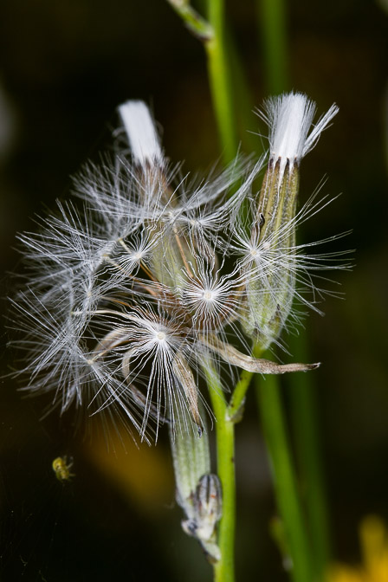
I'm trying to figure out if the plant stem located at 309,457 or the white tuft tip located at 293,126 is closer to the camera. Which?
white tuft tip

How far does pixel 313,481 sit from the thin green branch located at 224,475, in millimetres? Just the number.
27

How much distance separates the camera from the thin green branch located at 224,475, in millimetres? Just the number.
55

